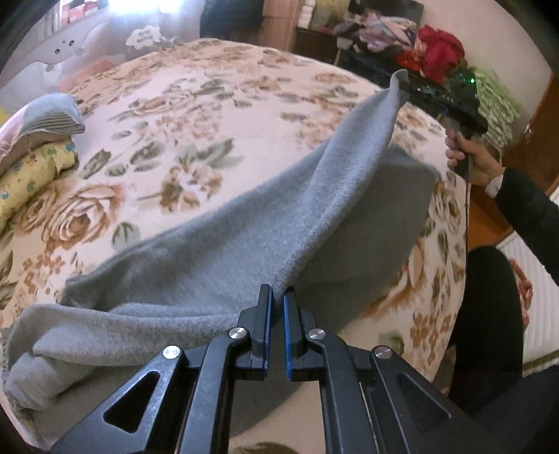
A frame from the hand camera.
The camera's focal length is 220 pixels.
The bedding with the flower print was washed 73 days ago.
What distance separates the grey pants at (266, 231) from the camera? The estimated depth of the grey pants at (266, 231) from the camera is 0.206 meters.
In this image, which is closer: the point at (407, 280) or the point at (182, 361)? Of the point at (407, 280) and the point at (182, 361), the lower depth value goes to the point at (182, 361).
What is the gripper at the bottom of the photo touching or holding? Grey fabric
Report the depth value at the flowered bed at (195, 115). The camera depth at the flowered bed at (195, 115) is 0.371 meters.
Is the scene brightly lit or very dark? Brightly lit
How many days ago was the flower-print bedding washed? It was washed 73 days ago.
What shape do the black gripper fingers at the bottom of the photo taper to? Narrow, upright tips
